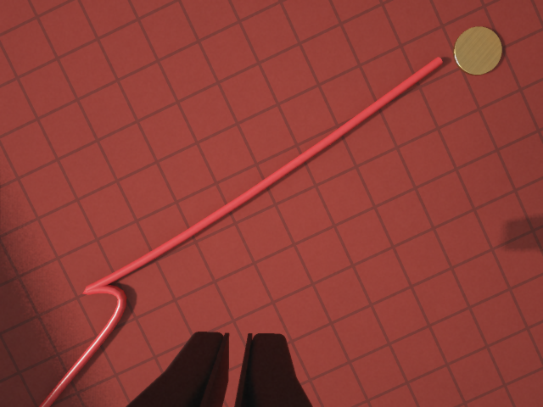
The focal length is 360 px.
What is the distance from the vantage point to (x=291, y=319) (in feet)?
0.630

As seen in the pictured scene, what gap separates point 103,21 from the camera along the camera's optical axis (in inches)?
7.31

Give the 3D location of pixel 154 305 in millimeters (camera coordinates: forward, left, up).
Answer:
(192, 63, -55)

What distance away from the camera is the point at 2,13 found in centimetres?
18.6

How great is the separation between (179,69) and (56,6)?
0.234 feet

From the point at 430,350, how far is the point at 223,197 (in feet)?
0.454

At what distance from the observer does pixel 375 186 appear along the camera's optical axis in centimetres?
18.9

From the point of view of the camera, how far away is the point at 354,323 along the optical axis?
0.630 feet

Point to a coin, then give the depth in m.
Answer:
[477, 51], 0.183 m

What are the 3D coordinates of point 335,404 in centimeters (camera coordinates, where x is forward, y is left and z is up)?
(19.4, -3.5, -10.9)

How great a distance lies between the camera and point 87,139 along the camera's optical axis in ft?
0.618

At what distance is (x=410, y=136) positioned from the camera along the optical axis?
0.615ft

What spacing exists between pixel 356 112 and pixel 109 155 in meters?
0.132

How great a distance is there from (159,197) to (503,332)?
19.7 cm

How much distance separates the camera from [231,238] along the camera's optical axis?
0.624ft
